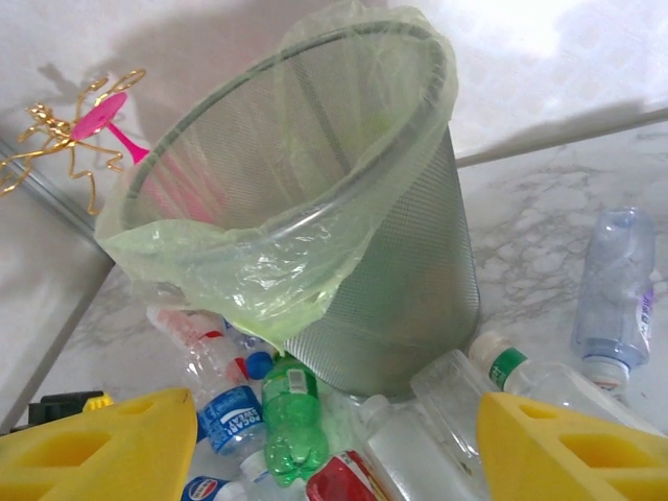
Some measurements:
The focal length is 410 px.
Less than 30 inches between the lens and the spot at pixel (x=500, y=354)? True or false?
true
How far does the spot at pixel (x=657, y=281) lie from the point of view of this shot? Reply in plain English.
It's about 15.5 inches away.
Answer this for the image: the spot at pixel (x=455, y=404) closer to the camera than the spot at pixel (x=214, y=407)? True or false?
true
